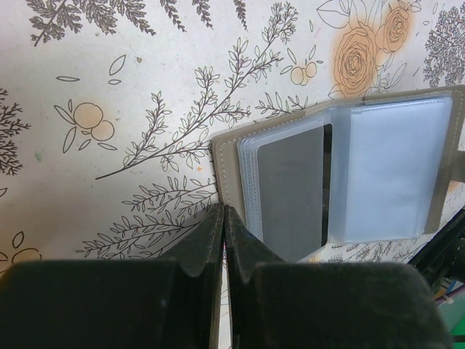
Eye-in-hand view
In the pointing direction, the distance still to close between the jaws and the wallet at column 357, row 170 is 3.3 centimeters.
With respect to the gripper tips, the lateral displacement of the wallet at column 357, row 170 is 8.2 centimeters to the right.
